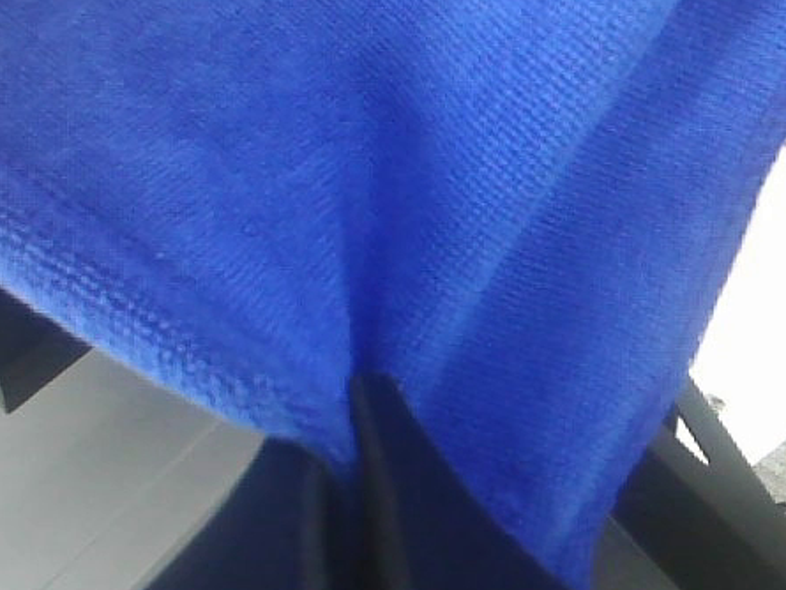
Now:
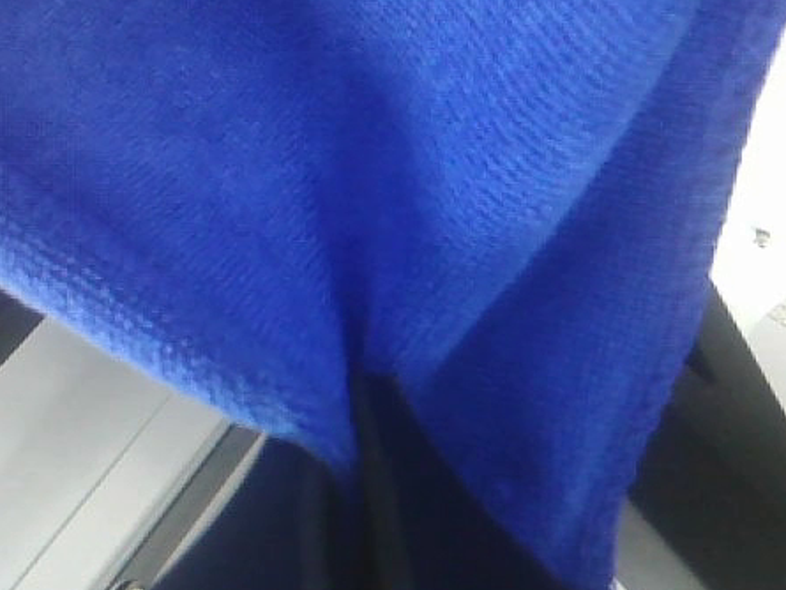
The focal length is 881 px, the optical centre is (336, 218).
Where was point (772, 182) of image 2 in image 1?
[730, 351]
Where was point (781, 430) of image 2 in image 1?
[770, 510]
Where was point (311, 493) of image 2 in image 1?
on the gripper
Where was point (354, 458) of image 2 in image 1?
on the gripper
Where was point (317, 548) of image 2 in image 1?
on the gripper
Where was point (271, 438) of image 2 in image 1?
on the gripper
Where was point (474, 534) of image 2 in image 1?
on the gripper
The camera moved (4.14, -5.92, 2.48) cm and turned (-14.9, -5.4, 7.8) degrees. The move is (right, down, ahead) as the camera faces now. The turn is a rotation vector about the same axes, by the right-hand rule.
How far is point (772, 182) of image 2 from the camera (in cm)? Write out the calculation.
Same point in image 1: (730, 351)
Lens distortion: small
Without the rotation = (730, 351) rotated by (14.9, 5.4, -7.8) degrees = (835, 58)
Shift in y = 58 - 182 = -124 px
Pixels from centre = 58 - 218 = -160 px
Depth = (focal length * move down - pixels from centre * move ahead) / shift = (881 * (-5.92) - (-160) * 2.48) / (-124) = (-5215.52 - (-396.8)) / (-124) = -4818.72 / (-124) = 38.9 cm
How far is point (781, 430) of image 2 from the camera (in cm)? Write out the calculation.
Same point in image 1: (770, 510)
Lens distortion: small
Without the rotation = (770, 510) rotated by (14.9, 5.4, -7.8) degrees = (878, 213)
Shift in y = 213 - 430 = -217 px
Pixels from centre = 213 - 218 = -5 px
Depth = (focal length * move down - pixels from centre * move ahead) / shift = (881 * (-5.92) - (-5) * 2.48) / (-217) = (-5215.52 - (-12.4)) / (-217) = -5203.12 / (-217) = 24.0 cm
